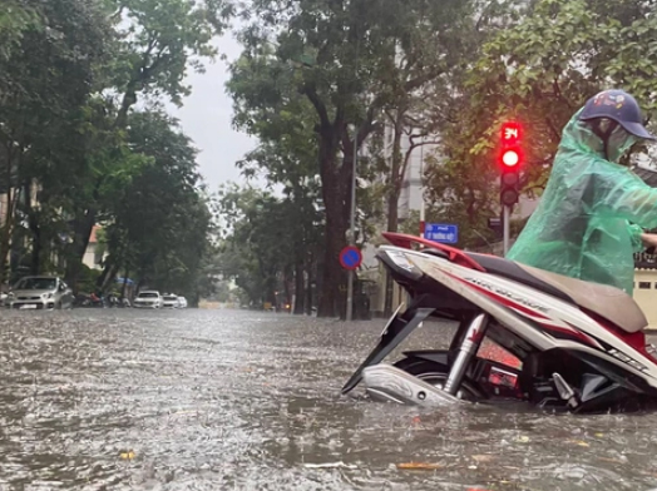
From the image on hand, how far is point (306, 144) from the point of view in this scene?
2869 cm

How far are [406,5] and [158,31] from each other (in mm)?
17507

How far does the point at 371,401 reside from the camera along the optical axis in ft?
14.9

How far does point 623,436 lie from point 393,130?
30715mm

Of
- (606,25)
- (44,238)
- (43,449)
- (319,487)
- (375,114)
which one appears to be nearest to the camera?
(319,487)

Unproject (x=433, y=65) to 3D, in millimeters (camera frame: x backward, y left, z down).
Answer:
(-21884, -2767, -4746)

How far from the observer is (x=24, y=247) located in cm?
4150

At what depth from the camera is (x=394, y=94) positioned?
21.5 m

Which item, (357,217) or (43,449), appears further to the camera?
(357,217)

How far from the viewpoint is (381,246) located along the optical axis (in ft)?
14.6

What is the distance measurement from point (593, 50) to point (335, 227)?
30.2 feet

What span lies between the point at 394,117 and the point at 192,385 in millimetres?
24513

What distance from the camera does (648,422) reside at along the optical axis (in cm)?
383

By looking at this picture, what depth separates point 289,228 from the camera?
41899mm

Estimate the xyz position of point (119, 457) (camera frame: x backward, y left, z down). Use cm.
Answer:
(-300, 73, 75)

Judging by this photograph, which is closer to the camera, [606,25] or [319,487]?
[319,487]

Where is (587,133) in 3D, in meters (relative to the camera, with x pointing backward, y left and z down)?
(-4.18, -1.32, -0.58)

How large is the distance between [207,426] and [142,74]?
105ft

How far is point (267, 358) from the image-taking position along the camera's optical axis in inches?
314

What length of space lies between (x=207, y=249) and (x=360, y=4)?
43296 millimetres

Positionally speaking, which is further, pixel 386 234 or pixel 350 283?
pixel 350 283

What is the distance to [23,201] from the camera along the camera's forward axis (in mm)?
36526

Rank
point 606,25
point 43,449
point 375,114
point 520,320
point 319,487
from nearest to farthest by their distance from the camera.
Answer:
1. point 319,487
2. point 43,449
3. point 520,320
4. point 606,25
5. point 375,114
